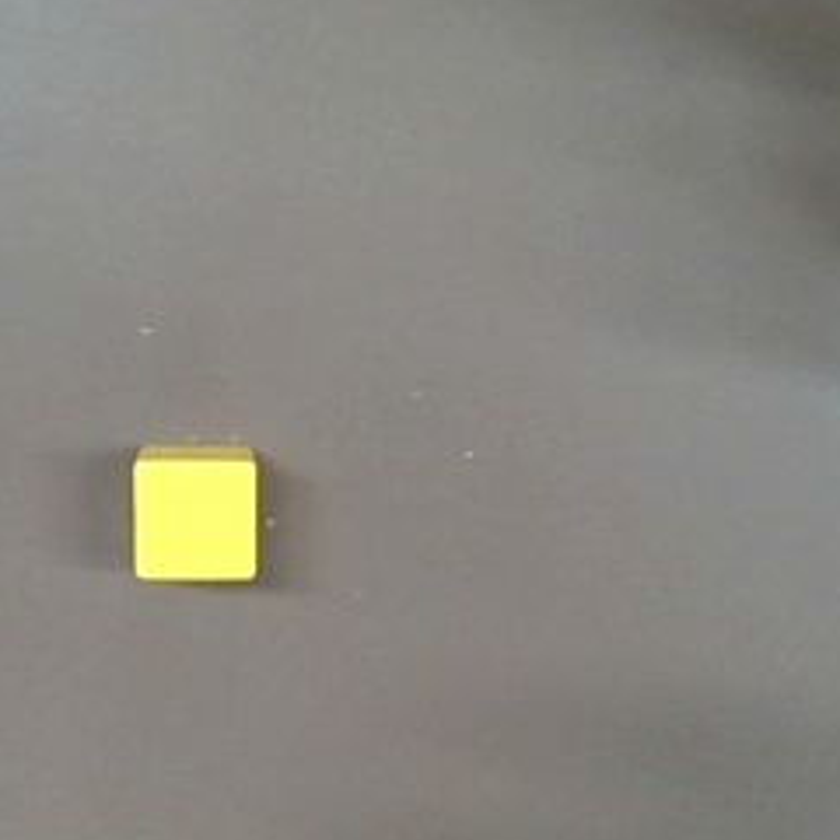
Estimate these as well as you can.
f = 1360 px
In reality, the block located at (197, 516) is 2.1 inches wide.
